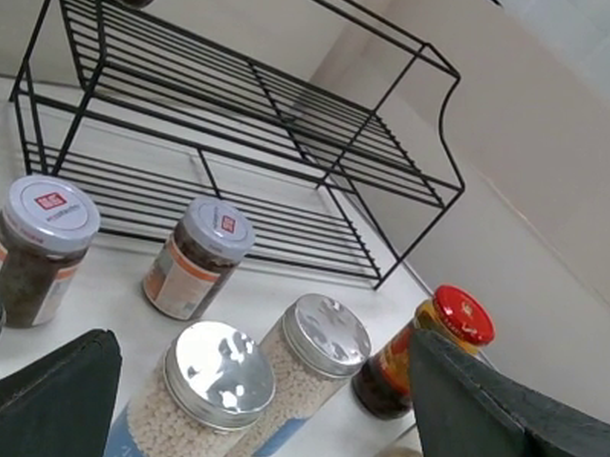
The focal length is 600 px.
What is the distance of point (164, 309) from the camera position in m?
0.498

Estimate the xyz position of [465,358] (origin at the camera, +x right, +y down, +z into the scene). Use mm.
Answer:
(32, 26, 119)

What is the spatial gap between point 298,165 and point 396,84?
0.693 feet

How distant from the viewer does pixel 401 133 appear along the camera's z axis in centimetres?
95.6

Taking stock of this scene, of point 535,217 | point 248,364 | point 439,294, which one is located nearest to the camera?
point 248,364

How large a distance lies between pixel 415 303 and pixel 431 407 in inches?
26.68

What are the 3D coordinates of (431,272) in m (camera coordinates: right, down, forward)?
(0.194, 0.069, 0.923)

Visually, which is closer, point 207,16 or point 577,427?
point 577,427

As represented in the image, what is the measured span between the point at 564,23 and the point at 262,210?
0.432 m

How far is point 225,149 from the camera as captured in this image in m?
0.804

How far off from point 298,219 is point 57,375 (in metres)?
0.673

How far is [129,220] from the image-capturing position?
1.880 ft

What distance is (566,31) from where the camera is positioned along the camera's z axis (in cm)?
37.8

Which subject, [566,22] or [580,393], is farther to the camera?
[580,393]

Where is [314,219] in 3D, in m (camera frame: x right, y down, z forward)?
(0.012, -0.011, 0.802)

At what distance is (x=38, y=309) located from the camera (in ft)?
1.323

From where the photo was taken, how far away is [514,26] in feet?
2.766

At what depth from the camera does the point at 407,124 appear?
0.950 metres

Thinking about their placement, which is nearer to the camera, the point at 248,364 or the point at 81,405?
the point at 81,405

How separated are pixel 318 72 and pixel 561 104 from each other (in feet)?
1.286

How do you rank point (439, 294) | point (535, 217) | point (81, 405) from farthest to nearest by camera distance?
point (535, 217), point (439, 294), point (81, 405)

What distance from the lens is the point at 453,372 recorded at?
4.40 inches

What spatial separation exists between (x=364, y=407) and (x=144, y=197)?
306mm
